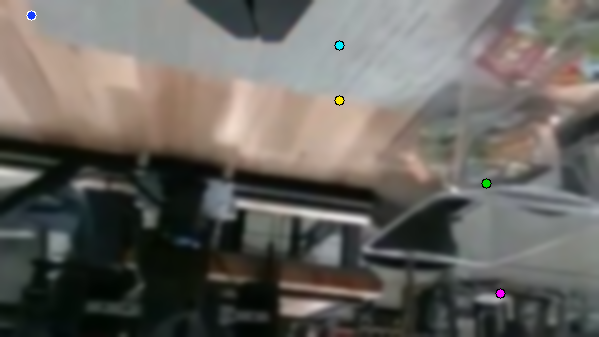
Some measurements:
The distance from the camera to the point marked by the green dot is 17.1 inches.
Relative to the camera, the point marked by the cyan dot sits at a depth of 17.2 inches.
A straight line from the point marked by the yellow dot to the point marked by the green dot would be 6.3 inches long.
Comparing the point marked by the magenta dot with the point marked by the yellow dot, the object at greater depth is the point marked by the magenta dot.
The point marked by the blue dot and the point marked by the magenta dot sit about 192.1 inches from each other.
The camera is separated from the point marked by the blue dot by 17.0 inches.
